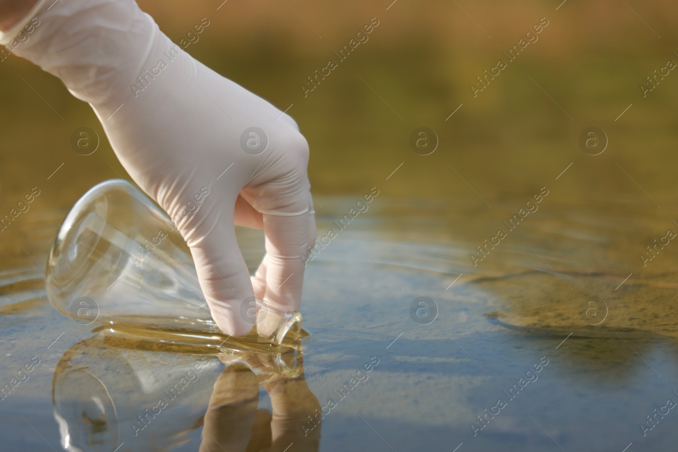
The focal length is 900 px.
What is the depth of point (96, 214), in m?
0.44
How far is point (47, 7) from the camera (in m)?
0.36
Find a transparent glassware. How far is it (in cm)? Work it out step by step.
Pixel: (138, 270)
Edge pixels: (59, 231), (291, 342)
Size in the image = √((291 − 59)² + (342 − 231)²) = 257 px
Physical size ≈ 12.5 cm
Distance from the camera = focal length × physical size ÷ size in the image = 900 × 12.5 ÷ 257 = 43.8 cm
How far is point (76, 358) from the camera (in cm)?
41.6
